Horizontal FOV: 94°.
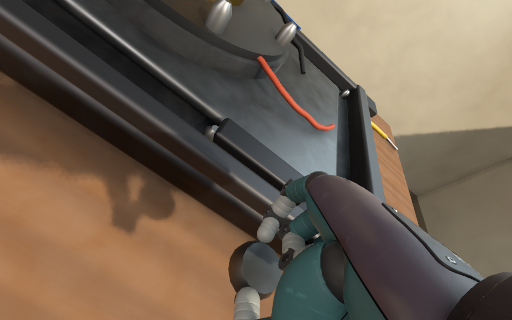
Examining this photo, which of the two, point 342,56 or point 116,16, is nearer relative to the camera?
point 116,16

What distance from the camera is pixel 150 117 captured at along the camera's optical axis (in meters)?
0.231

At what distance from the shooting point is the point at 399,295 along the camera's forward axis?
0.065 m

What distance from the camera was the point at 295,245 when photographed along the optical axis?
155 millimetres

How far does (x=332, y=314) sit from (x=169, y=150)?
214 mm

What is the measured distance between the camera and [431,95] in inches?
84.16

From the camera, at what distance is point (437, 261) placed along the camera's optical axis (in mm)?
72

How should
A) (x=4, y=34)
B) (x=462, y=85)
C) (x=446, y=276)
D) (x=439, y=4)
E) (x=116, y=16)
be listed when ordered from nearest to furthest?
(x=446, y=276) < (x=4, y=34) < (x=116, y=16) < (x=439, y=4) < (x=462, y=85)

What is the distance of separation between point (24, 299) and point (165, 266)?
10.5 centimetres

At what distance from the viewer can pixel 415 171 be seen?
2666 mm

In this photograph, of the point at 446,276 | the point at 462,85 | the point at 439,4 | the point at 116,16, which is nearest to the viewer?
the point at 446,276

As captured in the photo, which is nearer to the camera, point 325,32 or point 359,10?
point 359,10

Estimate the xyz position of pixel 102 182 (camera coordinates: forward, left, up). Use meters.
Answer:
(0.254, 0.164, -0.024)

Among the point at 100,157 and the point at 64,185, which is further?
the point at 100,157

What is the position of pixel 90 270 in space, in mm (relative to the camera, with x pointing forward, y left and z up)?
(210, 146, -98)

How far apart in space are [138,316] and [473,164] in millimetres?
3224

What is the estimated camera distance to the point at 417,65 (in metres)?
2.021

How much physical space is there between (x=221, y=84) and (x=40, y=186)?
235mm

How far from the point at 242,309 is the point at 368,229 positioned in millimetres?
94

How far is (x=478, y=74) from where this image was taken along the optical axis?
6.389 feet

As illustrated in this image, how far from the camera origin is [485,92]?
6.607 ft

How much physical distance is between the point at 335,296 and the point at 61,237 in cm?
23.7

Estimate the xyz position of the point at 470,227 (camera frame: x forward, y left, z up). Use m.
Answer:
(2.207, -1.988, -0.626)
